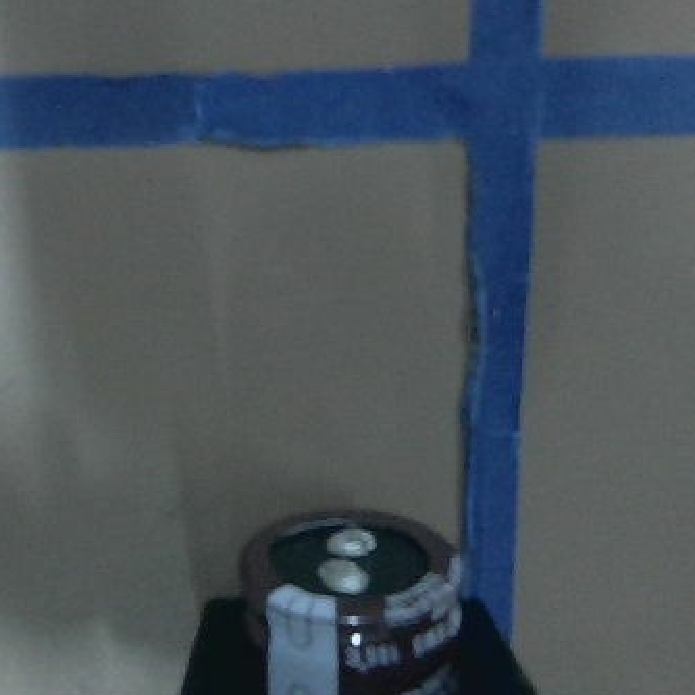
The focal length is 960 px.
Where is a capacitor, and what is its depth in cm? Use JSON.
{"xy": [350, 589], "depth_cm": 13.2}
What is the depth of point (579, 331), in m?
0.15
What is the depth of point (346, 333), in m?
0.15
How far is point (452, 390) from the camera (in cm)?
15.0
